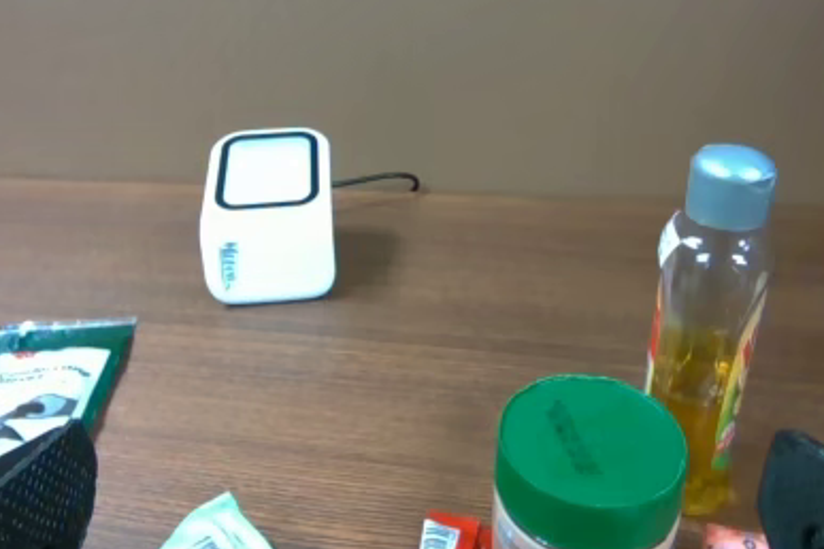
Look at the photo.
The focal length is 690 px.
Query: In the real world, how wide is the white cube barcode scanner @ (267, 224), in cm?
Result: About 8.4 cm.
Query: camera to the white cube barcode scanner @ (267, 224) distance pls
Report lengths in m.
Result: About 0.450 m.
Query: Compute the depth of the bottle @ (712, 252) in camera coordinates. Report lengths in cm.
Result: About 27.6 cm.
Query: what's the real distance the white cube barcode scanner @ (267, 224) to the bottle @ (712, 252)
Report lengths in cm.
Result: About 28.0 cm.
